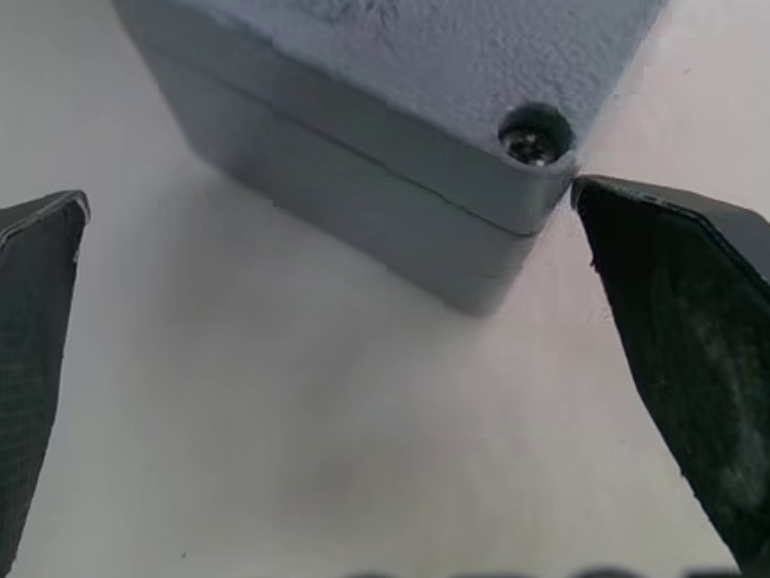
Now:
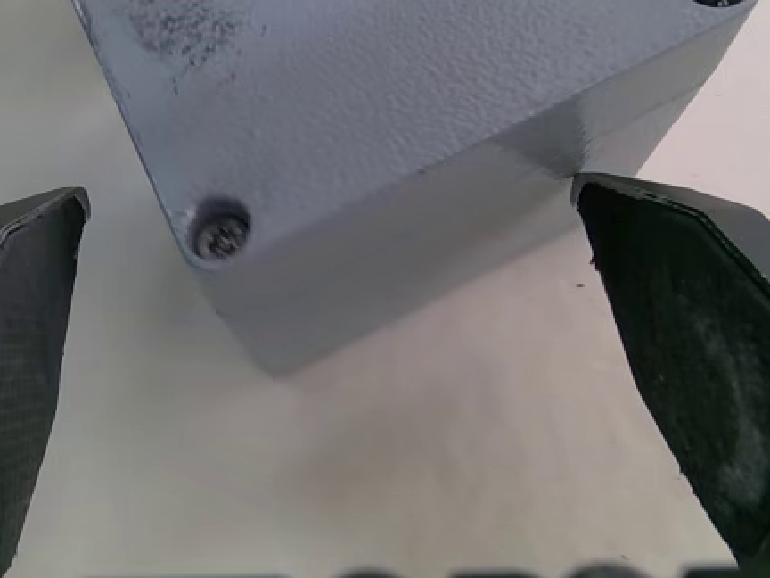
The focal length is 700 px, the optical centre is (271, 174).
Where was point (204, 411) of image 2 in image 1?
[222, 404]
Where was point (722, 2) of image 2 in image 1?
moved
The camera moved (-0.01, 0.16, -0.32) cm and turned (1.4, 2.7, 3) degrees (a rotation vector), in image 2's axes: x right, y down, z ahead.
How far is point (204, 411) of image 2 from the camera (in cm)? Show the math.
In image 1: (222, 404)
Lens distortion: small
With the camera's turn undone = (222, 404) rotated by (-1.4, -2.7, -3) degrees = (201, 427)
Shift in y = 427 - 411 = 16 px
Pixels from centre = 427 - 174 = 253 px
Depth = (focal length * move down - pixels from centre * move ahead) / shift = (700 * 0.16 - 253 * (-0.32)) / 16 = (112 - (-80.96)) / 16 = 192.96 / 16 = 12.1 cm
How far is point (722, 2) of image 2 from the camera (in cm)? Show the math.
In image 1: it moved, so can't triangulate
Estimated depth: about 8.5 cm
